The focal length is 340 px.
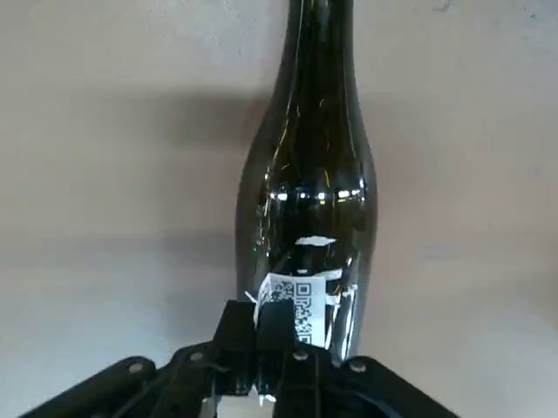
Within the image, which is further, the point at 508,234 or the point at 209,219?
the point at 508,234

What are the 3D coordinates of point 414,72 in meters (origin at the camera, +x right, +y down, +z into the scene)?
(0.087, -0.092, 0.219)

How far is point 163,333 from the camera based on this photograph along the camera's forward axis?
28.6cm

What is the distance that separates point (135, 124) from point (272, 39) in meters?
0.100

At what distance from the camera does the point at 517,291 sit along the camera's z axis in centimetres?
31.1

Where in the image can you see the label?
(300, 306)

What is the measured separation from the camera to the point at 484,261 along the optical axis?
0.291m

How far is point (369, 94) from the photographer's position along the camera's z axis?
222 millimetres

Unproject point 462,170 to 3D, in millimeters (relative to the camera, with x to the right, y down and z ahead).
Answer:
(136, -32, 252)

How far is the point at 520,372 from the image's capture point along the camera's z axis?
36.1 cm

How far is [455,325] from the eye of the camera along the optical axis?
320 millimetres

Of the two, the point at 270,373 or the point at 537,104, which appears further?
the point at 537,104

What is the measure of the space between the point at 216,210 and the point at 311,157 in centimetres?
9.0

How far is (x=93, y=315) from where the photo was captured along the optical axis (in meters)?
0.271

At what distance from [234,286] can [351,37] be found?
19.8 cm

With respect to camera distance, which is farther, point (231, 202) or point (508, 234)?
point (508, 234)

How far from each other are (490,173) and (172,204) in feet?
0.785

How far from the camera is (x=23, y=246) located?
240mm
